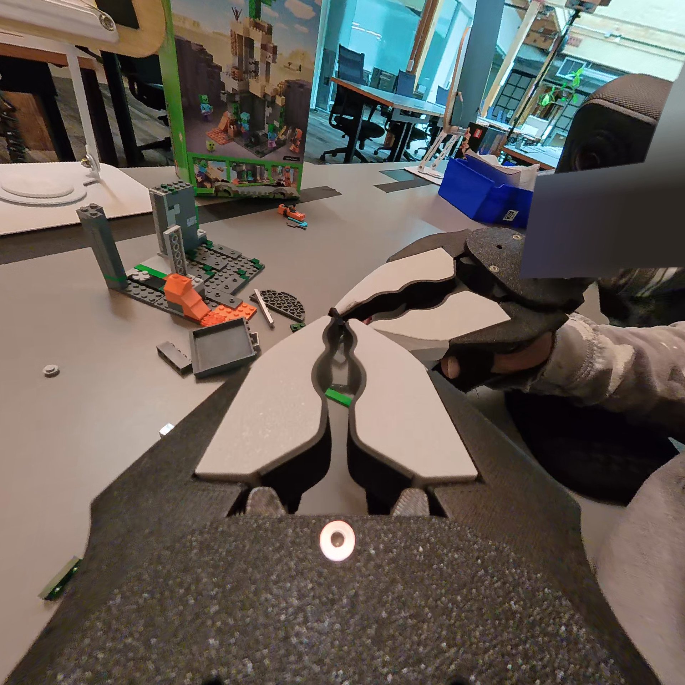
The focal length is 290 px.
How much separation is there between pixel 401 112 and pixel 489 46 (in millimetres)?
2375

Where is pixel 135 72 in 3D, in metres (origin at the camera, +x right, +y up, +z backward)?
(-1.263, 1.644, -1.753)

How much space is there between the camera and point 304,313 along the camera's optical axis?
32.1 centimetres

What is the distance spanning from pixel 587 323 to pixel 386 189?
0.680m

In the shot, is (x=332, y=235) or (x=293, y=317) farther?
(x=332, y=235)

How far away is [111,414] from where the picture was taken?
0.643 feet

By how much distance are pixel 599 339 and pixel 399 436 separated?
0.254 meters

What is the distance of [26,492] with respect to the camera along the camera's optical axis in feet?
0.513

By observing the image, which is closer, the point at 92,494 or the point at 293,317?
the point at 92,494

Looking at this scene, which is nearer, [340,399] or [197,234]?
[340,399]

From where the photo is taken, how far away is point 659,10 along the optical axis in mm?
4302

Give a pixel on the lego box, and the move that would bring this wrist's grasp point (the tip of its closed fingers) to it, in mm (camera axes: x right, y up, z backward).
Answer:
(237, 100), offset (-146, 330, -259)

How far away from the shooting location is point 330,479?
0.665 feet

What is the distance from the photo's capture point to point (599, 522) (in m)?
0.233

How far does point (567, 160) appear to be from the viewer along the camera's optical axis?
0.475ft

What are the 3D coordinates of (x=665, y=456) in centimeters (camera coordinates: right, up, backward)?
(31.3, -11.1, -27.9)

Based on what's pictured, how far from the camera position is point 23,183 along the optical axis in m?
0.335

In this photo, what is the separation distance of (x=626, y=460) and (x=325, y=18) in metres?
7.053

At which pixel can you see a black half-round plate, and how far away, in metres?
(283, 300), 0.322 metres
